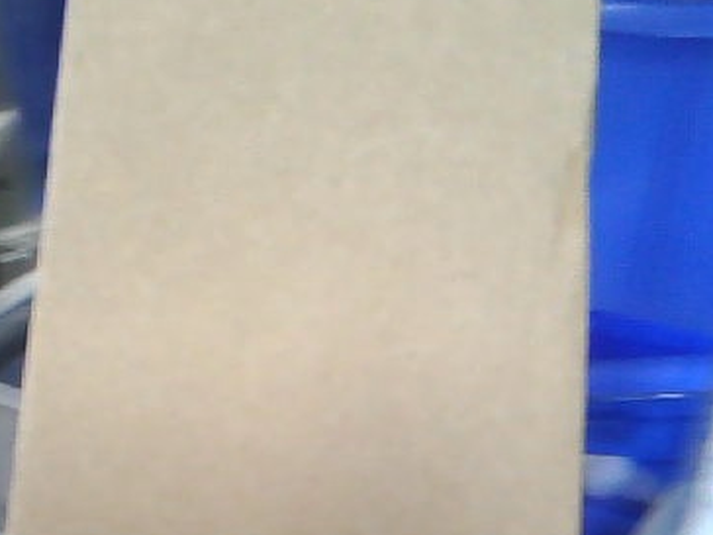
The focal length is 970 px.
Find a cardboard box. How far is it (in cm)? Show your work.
Position in the image: (304, 389)
Endpoints: (24, 397), (581, 418)
Apparent size = √((581 − 24)² + (418 − 397)²) = 557 px
True size ≈ 4.8 cm
Depth = focal length × true size / apparent size = 970 × 4.8 / 557 = 8.4 cm
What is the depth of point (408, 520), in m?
0.083
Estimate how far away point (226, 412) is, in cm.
8.2
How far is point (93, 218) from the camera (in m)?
0.085
